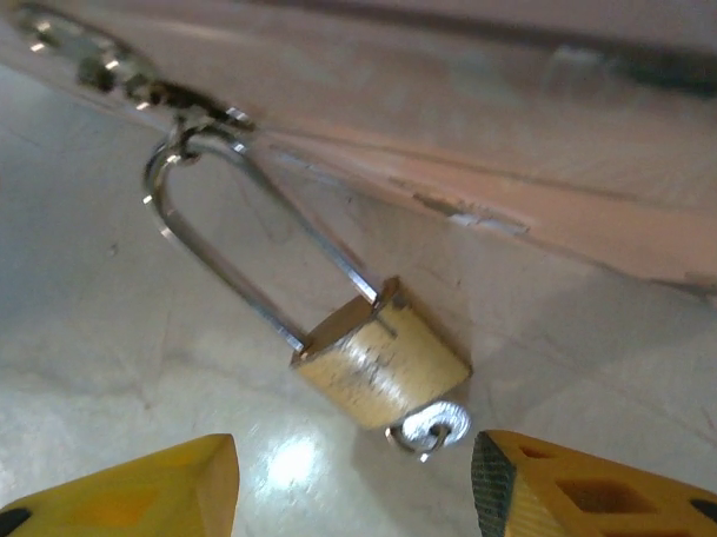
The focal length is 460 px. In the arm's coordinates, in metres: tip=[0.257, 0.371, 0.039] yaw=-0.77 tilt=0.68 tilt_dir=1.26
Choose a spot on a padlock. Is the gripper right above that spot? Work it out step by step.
Padlock: pixel (374, 358)
Spot straight below the gripper: (388, 437)
Error right in the picture ≈ 0.005 m, ignoring height (the point only appears left of the landing spot because of the viewpoint)
Error up in the picture ≈ 0.020 m
Picture right, in the arm's axes = (cos(yaw), sin(yaw)) = (cos(-0.77), sin(-0.77)) = (0.718, -0.696)
Picture up, in the arm's axes = (-sin(yaw), cos(yaw)) = (0.696, 0.718)
Move = error right × picture right + error up × picture up = 0.005 × (0.718, -0.696) + 0.020 × (0.696, 0.718) = (0.018, 0.011) m
New position = tip + move = (0.257, 0.371) + (0.018, 0.011) = (0.275, 0.382) m
Length of the move = √(0.018² + 0.011²) = 0.021 m
Lined up (within 0.02 m)? 0.021 ≥ 0.02, so no
